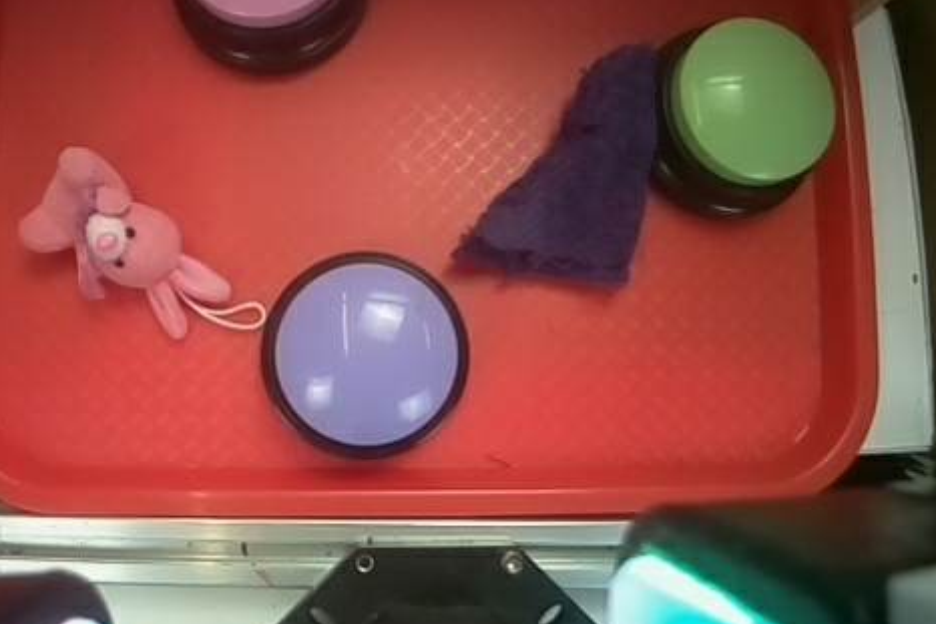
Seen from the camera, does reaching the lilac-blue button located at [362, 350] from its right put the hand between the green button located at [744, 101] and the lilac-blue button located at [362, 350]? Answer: yes
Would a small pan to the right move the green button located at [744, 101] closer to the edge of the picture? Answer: no
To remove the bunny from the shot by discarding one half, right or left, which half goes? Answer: left
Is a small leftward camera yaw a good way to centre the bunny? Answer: yes
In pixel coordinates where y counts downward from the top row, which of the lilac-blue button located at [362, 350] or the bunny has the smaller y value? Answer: the bunny
